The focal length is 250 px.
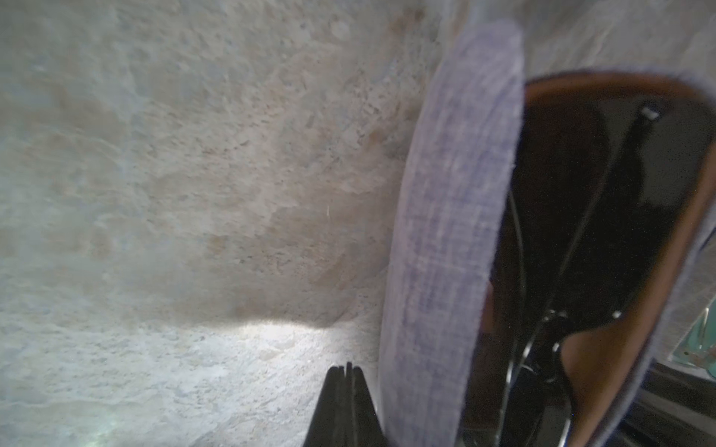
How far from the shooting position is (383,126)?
3.44 inches

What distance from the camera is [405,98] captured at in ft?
0.283

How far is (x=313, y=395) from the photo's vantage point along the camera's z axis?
0.119 m

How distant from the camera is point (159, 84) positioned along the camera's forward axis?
69 millimetres

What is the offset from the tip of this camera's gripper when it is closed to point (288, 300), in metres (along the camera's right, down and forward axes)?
(-0.024, -0.025, 0.004)

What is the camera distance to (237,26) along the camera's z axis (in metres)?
0.069

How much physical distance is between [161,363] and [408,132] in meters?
0.122

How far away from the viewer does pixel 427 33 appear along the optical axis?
0.081 meters

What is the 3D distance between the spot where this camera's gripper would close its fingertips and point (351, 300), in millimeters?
26

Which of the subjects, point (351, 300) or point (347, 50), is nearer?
point (347, 50)

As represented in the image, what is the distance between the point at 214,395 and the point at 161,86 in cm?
10.8

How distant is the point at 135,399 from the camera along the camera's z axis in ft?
0.318

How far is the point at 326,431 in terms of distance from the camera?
0.062 m

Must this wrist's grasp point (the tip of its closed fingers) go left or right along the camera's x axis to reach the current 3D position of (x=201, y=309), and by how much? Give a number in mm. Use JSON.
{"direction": "left", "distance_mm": 54}

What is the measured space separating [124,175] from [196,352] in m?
0.064

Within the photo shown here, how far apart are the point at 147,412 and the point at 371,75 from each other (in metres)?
0.146

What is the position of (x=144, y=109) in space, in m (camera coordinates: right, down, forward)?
(-0.057, -0.032, 0.070)

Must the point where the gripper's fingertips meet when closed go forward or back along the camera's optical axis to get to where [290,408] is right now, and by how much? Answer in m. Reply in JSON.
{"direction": "forward", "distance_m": 0.023}

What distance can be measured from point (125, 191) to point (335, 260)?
7.0cm

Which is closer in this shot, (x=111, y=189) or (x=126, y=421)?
(x=111, y=189)

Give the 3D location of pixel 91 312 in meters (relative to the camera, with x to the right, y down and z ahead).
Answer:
(-0.086, 0.025, 0.083)

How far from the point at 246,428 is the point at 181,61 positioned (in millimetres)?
136

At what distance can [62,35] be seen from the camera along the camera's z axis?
61 mm

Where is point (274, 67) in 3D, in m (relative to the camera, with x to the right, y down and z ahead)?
(-0.022, -0.046, 0.074)

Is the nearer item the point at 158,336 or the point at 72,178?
the point at 72,178
